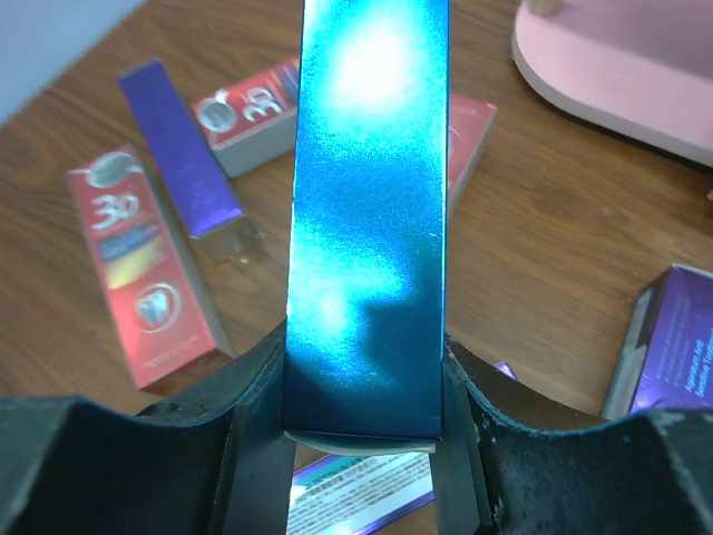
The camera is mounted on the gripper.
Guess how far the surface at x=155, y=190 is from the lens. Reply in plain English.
It's roughly 34.6 cm from the lens.
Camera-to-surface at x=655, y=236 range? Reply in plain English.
32.7 cm from the camera.
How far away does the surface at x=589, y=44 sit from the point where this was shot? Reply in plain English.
Maybe 36.7 cm.
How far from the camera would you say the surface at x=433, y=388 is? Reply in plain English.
I'd say 10.9 cm.
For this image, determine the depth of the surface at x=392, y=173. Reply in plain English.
Close to 11.8 cm.
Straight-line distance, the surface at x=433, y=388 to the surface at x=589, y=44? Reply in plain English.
Looks like 38.3 cm.
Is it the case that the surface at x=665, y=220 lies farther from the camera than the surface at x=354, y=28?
Yes
